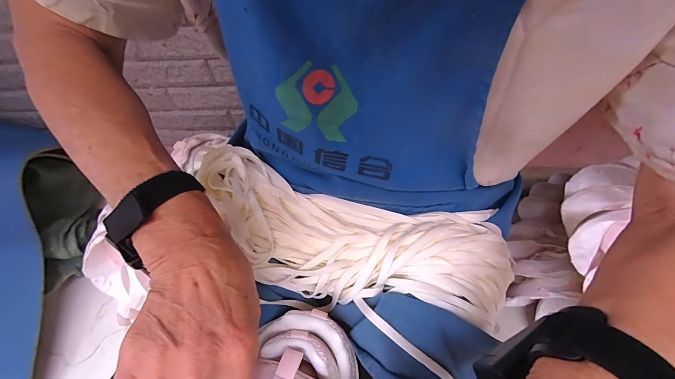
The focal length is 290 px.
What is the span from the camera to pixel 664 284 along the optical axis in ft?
0.468

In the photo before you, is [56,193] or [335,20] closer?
[335,20]

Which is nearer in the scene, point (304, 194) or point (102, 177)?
point (102, 177)

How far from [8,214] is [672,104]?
1421mm

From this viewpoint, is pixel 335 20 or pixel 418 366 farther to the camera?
pixel 418 366

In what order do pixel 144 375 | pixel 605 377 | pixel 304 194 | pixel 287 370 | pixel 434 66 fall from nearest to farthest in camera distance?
pixel 605 377 → pixel 144 375 → pixel 434 66 → pixel 287 370 → pixel 304 194

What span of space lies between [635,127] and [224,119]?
736 millimetres

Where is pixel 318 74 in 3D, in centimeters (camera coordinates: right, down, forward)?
(-1.4, -8.6, 21.8)

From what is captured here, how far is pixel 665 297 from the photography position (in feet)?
0.455

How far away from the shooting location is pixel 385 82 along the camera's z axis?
0.709 feet

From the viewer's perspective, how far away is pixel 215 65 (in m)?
0.608

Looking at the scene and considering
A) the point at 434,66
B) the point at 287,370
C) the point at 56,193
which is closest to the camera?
the point at 434,66

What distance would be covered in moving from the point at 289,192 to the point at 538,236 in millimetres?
604

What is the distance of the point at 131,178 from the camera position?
20.1 cm

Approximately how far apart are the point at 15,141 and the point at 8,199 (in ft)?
0.611

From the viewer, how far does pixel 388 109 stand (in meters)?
0.229

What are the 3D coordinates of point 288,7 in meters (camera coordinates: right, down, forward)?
(-0.031, -0.118, 0.189)

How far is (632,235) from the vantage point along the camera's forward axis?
18.5 centimetres

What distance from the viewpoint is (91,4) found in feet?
0.678

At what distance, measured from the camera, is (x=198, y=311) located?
17.6 centimetres

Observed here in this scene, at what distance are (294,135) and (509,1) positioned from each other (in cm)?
17.2

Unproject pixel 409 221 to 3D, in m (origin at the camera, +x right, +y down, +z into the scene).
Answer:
(0.076, 0.034, 0.310)

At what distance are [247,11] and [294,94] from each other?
2.37 inches
